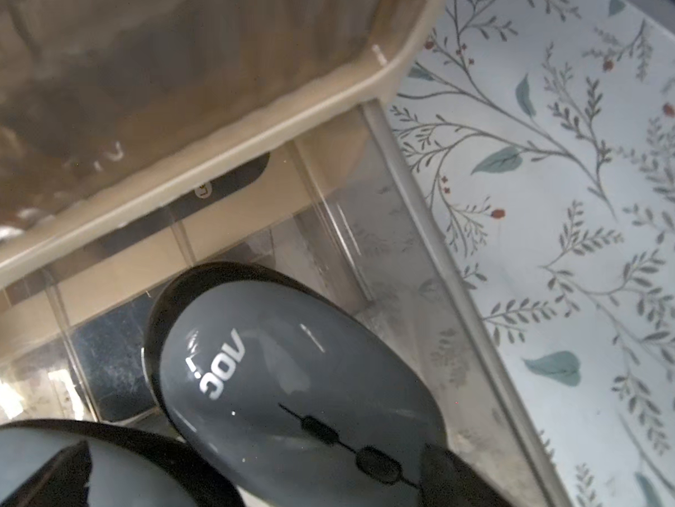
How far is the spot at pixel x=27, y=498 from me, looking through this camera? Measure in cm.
6.2 centimetres.
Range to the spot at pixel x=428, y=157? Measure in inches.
10.1 inches.
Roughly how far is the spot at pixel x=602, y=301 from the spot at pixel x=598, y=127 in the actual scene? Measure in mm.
102 millimetres.
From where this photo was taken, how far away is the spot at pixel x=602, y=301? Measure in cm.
25.9 centimetres.
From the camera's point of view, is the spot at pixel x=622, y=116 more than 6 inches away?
Yes.
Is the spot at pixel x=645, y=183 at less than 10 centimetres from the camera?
No.
